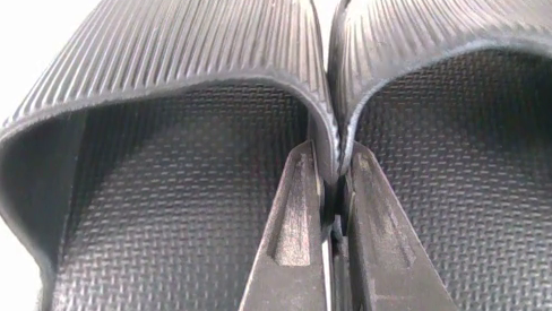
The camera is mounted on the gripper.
[request] Please tell me the depth of the spot at column 120, row 169 as seen from the camera.
A. 0.278 m B. 0.839 m C. 0.160 m D. 0.483 m
[reply] C
[request] What's the straight distance from the spot at column 534, row 95 over to the slippers at column 170, row 173?
A. 0.589 m B. 0.086 m C. 0.164 m D. 0.311 m
[reply] C
[request] Where along the depth axis is the spot at column 411, row 146, counting from the camera?
A. 0.156 m B. 0.288 m
[reply] A
[request] how far away is the slippers at column 170, row 173 from the camera in this shot
A. 0.158 m B. 0.037 m C. 0.077 m
[reply] A
[request] How far away from the viewer does the spot at column 289, row 128 sit?
A. 0.556 m B. 0.295 m C. 0.157 m
[reply] C
